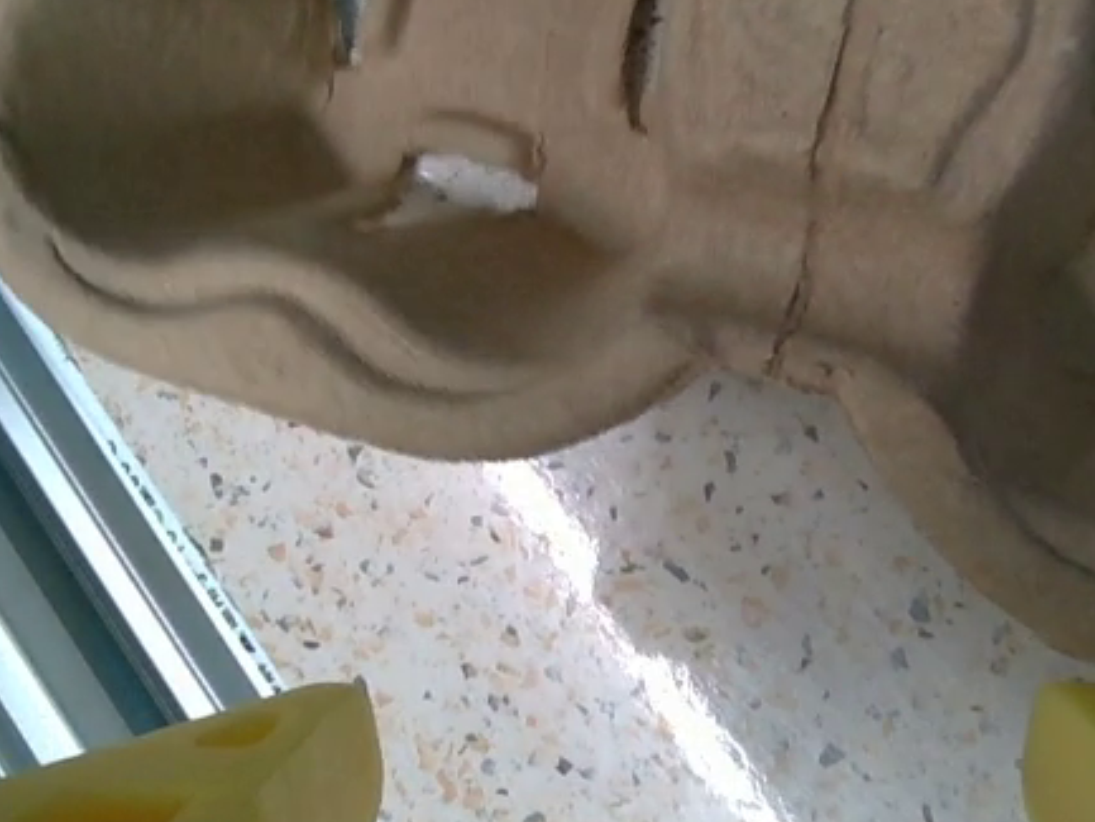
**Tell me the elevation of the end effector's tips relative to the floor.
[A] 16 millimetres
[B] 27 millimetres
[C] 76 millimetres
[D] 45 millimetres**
[D] 45 millimetres

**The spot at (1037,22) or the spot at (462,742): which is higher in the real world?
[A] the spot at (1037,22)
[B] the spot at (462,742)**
[A] the spot at (1037,22)

